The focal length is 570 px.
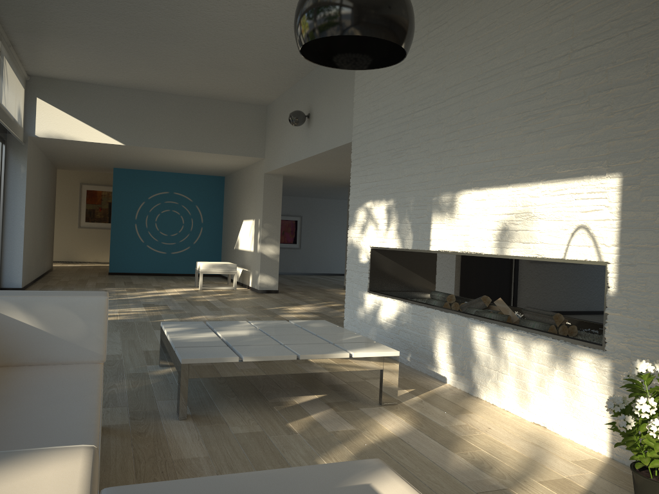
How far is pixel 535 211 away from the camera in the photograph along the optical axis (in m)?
3.09

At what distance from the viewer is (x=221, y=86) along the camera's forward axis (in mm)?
8173

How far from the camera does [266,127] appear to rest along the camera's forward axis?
9.27 m

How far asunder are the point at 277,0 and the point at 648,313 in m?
4.09

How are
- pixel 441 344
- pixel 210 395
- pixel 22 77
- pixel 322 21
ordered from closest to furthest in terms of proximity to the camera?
1. pixel 322 21
2. pixel 210 395
3. pixel 441 344
4. pixel 22 77

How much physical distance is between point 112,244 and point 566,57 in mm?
10472

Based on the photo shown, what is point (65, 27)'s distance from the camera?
19.8 ft

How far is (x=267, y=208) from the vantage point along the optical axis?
9.31 m

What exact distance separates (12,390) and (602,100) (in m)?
2.75

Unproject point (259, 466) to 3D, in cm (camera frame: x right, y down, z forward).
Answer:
(-29, 92, 232)

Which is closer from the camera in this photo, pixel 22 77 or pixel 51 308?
pixel 51 308

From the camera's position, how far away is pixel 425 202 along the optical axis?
4.18m

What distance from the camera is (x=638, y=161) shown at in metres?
2.49

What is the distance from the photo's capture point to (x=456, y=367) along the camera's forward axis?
3732 mm

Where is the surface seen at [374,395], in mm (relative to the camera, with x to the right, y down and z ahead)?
(271, 942, 3452)

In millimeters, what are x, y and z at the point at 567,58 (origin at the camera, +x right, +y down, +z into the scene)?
(1216, -925, 2917)

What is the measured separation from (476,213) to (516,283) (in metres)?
4.56

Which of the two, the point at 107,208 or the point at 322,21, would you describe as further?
the point at 107,208

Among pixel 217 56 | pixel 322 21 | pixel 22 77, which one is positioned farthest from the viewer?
pixel 22 77

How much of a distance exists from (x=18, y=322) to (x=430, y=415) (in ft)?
6.76

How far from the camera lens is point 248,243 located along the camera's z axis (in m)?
10.1

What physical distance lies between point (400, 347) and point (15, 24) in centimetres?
521
